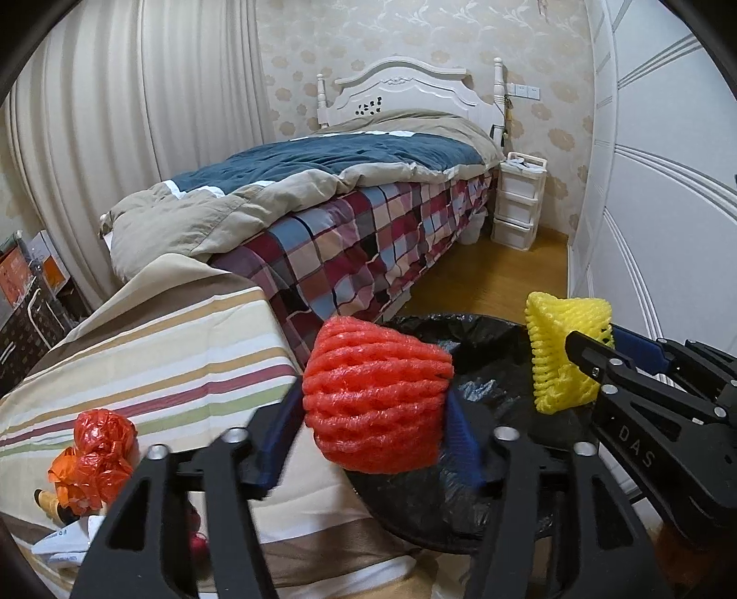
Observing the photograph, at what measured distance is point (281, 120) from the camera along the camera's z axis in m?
2.028

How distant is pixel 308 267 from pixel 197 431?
0.401 m

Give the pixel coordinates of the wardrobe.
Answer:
(667, 184)

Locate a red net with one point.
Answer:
(373, 401)

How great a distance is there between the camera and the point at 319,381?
97 millimetres

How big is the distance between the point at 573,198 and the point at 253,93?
8.372 ft

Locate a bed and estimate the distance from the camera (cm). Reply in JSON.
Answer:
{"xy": [368, 240], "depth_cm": 66.1}

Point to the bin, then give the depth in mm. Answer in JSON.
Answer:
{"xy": [484, 363], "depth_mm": 329}

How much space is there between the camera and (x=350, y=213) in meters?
0.587

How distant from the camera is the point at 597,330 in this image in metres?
0.134

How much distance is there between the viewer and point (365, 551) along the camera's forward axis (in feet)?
0.329

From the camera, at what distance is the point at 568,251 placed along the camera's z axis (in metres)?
1.548

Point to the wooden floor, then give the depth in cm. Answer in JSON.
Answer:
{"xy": [498, 276], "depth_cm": 137.8}

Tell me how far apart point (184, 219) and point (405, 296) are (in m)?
0.969

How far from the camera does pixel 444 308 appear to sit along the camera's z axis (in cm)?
121.8

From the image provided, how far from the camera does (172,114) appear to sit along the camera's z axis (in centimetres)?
119.3

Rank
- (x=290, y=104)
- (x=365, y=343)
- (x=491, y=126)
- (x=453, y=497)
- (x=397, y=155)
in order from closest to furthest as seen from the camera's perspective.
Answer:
(x=365, y=343) → (x=453, y=497) → (x=397, y=155) → (x=491, y=126) → (x=290, y=104)

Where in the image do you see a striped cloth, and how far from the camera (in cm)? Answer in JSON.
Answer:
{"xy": [161, 360], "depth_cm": 20.7}

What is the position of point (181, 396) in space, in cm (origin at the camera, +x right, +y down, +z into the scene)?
(-14.7, 6.8, 17.7)

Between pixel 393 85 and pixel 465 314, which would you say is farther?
pixel 393 85

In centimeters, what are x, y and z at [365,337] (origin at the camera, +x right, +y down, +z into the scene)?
(-0.2, 1.1, 10.6)

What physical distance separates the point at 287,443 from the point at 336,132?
2.190 meters

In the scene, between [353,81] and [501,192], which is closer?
[501,192]
